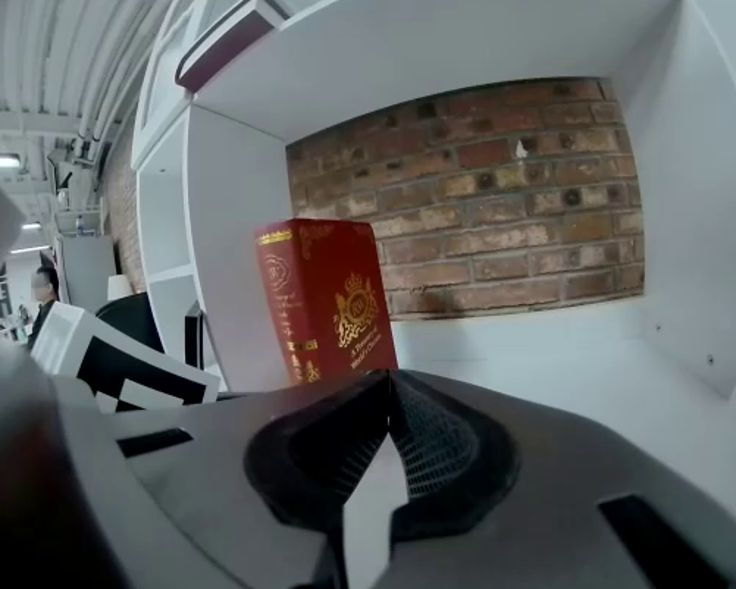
In the comparison between point (558, 345) and point (190, 172), the closer to the camera is point (190, 172).
Between point (410, 426) and point (190, 298), the distance is 60.3 cm.
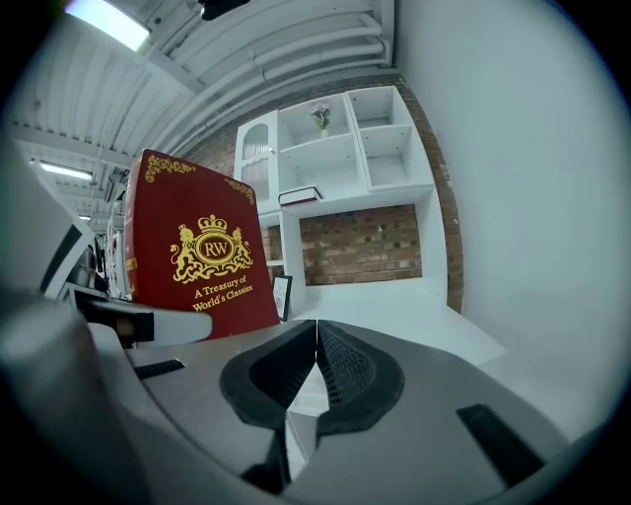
In the comparison between point (205, 283) and point (354, 227), the closer to the camera is point (205, 283).
Between point (299, 249) and the white shelf at (325, 159), the distance is 55.4 cm.
